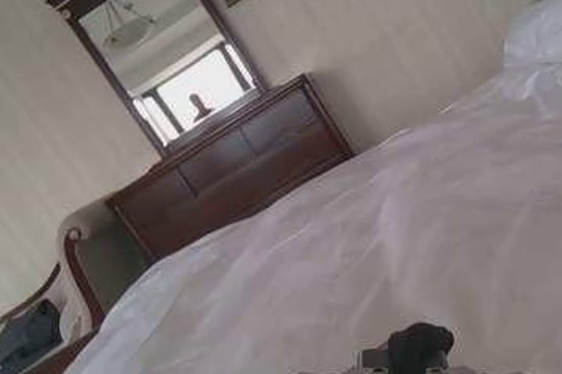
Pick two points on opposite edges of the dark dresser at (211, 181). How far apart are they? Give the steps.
Actual size ≈ 112.2 cm
Opposite edges: (130, 229), (327, 113)
Size in the image = √((327 - 130)² + (229 - 113)²) = 229 px
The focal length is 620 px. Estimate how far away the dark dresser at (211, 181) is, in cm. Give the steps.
Distance = focal length × actual size / size in the image = 620 × 112.2 / 229 = 303.8 cm
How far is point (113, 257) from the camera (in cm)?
307.3
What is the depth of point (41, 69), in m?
3.269
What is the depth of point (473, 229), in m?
0.575
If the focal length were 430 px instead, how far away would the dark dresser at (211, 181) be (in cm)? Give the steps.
Distance = focal length × actual size / size in the image = 430 × 112.2 / 229 = 210.7 cm
